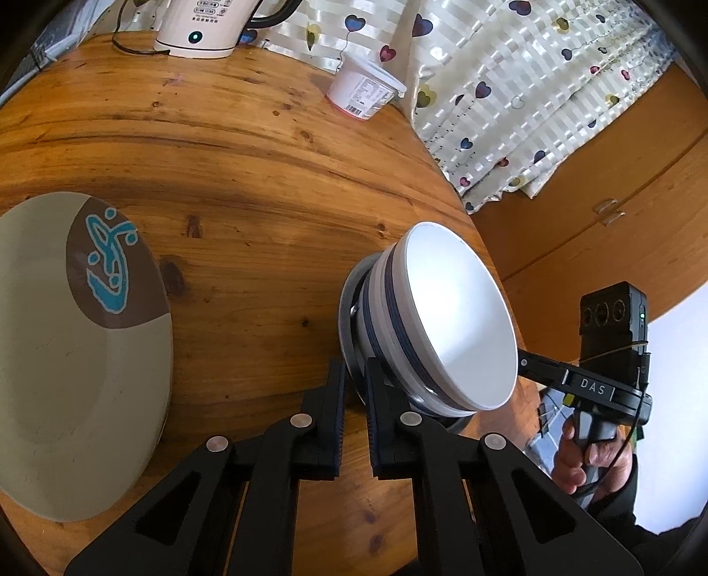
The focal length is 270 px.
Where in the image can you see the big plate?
(80, 355)

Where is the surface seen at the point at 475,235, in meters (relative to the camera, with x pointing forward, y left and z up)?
(0.422, -0.211, 0.106)

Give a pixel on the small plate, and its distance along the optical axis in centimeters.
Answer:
[348, 319], 13.6 centimeters

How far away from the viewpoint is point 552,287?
0.799 m

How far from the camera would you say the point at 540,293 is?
83.7cm

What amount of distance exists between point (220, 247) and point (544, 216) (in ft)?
3.513

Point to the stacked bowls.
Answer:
(460, 319)

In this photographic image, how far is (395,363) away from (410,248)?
5.4 centimetres

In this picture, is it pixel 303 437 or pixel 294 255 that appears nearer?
pixel 303 437

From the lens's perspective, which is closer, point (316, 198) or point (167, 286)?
point (167, 286)

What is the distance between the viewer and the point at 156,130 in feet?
0.503

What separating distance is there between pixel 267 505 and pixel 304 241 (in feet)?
0.576

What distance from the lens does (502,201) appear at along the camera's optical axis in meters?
0.927

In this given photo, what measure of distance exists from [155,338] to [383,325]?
0.098m

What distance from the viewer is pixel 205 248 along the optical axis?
14.8 centimetres

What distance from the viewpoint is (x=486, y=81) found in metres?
0.569

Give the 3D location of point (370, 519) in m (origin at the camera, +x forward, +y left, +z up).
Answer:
(0.128, -0.011, -0.139)

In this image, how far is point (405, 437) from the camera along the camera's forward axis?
7.3 centimetres

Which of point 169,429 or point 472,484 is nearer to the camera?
point 472,484

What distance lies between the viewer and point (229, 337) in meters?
0.137
